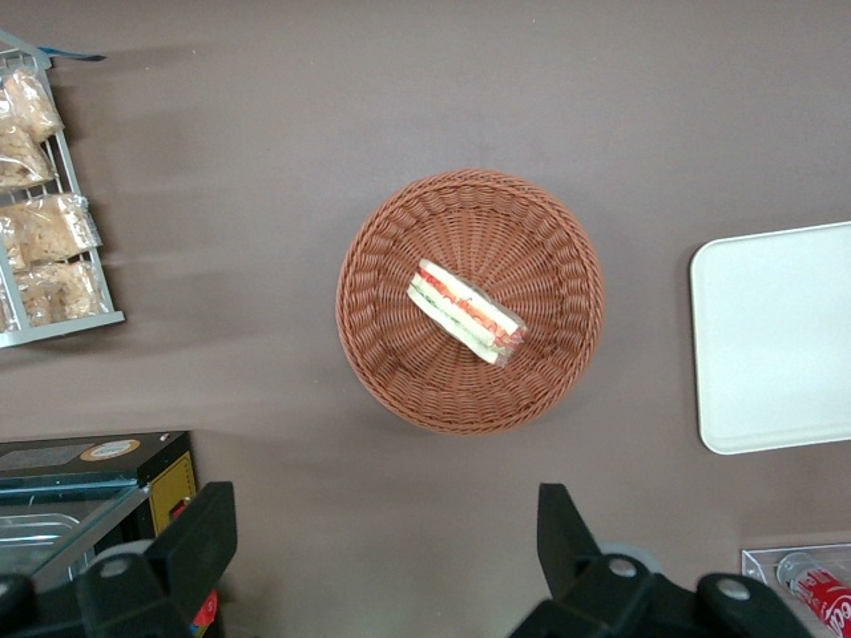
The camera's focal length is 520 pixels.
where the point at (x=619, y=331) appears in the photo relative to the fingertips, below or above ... above
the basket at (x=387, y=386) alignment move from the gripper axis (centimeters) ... left by 3, down by 9
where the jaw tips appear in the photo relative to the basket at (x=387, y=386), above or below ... below
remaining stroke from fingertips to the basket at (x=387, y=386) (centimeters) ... 43
